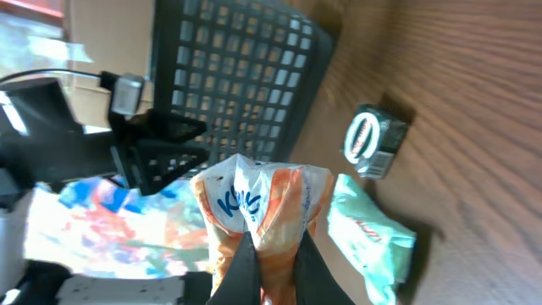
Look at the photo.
<question>what depth is the spot at 146,41 at
1. 82.4 cm
2. 47.3 cm
3. 15.6 cm
4. 27.2 cm</question>
<answer>1</answer>
<question>How much distance separates the camera from the spot at 521,108?
1. 67.4 cm
2. 17.0 cm
3. 33.9 cm
4. 134.1 cm</question>
<answer>2</answer>
<question>Camera distance of the spot at 303,137?
1. 76.4 cm
2. 111.7 cm
3. 163.1 cm
4. 52.3 cm</question>
<answer>4</answer>
